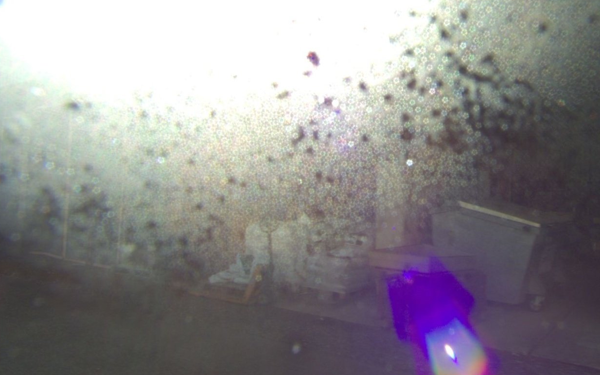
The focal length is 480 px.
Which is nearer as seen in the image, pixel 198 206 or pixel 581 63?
pixel 198 206

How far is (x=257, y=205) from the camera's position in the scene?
838cm

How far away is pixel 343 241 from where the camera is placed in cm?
755

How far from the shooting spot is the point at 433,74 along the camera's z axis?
12974mm

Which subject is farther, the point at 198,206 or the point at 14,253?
the point at 14,253

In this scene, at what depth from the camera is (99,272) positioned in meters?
9.26

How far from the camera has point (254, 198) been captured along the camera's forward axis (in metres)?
8.35

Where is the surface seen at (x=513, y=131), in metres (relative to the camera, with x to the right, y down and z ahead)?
(8.46, -2.15, 17.99)

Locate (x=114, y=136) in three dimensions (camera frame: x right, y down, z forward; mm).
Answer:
(-10683, -2898, 29742)

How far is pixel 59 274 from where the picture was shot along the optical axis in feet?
29.7

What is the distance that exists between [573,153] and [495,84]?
610cm

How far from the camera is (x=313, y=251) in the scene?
7487 millimetres

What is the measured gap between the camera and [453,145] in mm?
19878

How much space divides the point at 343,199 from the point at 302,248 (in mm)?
3026

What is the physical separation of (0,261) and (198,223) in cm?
445

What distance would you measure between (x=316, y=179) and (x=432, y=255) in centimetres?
396

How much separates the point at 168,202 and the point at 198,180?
3.18 feet

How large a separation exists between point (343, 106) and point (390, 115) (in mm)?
1759

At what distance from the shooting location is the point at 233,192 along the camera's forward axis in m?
8.68

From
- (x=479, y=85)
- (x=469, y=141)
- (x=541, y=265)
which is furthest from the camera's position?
(x=469, y=141)

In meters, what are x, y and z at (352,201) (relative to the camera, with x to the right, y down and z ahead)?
(1.19, 0.29, 10.61)

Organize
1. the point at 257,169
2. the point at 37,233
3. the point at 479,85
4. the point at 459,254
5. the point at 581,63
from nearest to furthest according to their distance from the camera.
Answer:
the point at 459,254
the point at 257,169
the point at 581,63
the point at 37,233
the point at 479,85

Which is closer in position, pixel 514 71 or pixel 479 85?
pixel 514 71
